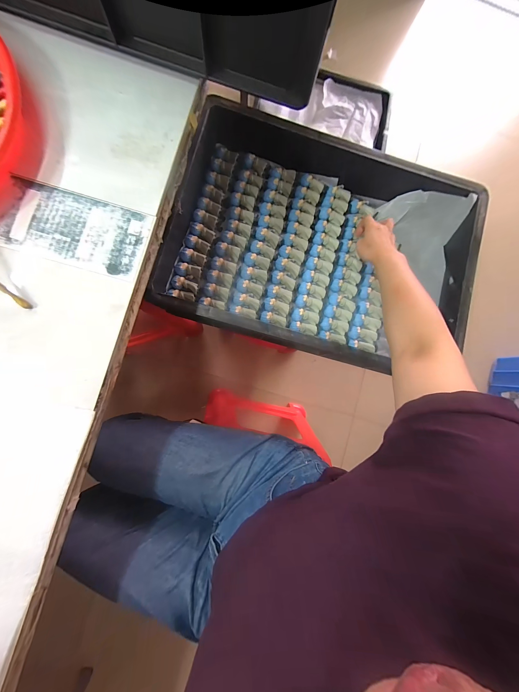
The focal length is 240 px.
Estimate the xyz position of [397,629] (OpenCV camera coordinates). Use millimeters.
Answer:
(81, 166, 142)

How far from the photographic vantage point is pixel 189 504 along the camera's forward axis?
0.418m

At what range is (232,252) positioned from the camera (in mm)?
499

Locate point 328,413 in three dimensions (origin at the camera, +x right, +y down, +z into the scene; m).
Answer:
(0.330, 0.324, 1.153)

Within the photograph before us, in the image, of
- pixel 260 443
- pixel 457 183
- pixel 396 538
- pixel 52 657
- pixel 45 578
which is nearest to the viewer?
pixel 396 538

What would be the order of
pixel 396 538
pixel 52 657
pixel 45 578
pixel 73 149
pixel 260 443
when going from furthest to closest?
pixel 52 657 → pixel 260 443 → pixel 73 149 → pixel 45 578 → pixel 396 538

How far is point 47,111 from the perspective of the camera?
275 mm

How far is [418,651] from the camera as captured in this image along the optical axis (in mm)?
131

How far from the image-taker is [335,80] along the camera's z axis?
1104 millimetres

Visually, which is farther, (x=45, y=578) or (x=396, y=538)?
(x=45, y=578)

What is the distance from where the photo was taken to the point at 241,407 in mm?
850

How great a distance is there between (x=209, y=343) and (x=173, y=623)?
81.5cm

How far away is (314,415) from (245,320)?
2.944 ft

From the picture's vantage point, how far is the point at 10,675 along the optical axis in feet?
0.756

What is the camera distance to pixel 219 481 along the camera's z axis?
40.6 centimetres

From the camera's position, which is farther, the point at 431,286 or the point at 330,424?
the point at 330,424

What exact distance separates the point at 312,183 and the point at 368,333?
0.355 meters

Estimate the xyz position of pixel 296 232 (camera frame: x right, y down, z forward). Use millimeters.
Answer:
(80, -248, 529)

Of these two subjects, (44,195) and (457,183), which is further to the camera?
(457,183)

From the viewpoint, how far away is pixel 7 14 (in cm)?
27.4

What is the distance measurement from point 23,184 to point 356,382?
1.144 m

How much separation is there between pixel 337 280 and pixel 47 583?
0.610 metres

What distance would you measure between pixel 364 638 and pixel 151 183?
429 millimetres
